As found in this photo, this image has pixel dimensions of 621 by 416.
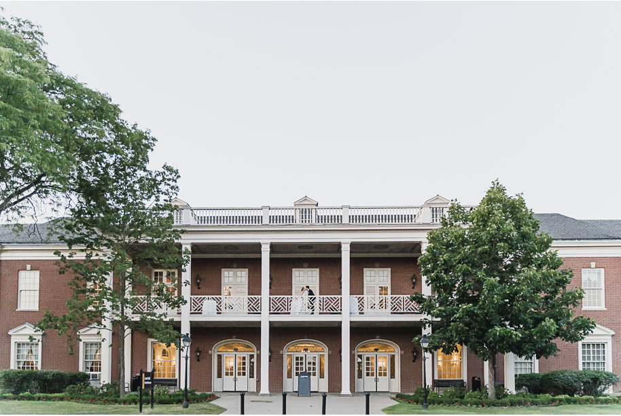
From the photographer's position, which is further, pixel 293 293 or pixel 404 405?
pixel 293 293

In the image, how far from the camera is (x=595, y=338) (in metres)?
27.4

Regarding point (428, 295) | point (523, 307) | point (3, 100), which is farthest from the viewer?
point (428, 295)

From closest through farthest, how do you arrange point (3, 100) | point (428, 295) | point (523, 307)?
point (3, 100), point (523, 307), point (428, 295)

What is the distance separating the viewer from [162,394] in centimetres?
2292

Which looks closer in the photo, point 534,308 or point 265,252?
point 534,308

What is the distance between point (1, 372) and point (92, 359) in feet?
12.7

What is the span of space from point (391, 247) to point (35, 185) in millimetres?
14769

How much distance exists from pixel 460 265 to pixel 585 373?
27.1ft

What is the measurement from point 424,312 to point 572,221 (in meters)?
11.2

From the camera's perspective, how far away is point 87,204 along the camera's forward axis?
2198 centimetres

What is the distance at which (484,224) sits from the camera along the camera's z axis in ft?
73.4

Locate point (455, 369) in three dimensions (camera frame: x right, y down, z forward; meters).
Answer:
(6.47, 7.20, 28.14)

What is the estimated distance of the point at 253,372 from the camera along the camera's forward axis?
93.8 ft

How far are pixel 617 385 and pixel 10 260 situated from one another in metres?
27.4

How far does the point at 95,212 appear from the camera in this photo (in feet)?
71.2

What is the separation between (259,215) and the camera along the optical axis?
88.0ft

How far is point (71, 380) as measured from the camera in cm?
2641

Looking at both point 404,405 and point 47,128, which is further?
point 404,405

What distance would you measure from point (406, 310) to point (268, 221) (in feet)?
23.2

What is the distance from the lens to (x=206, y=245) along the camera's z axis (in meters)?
27.3

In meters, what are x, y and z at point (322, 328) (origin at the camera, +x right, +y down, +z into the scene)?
(0.54, 5.51, 28.83)

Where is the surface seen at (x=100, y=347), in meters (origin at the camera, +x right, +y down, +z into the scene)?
(-9.51, 6.31, 28.52)
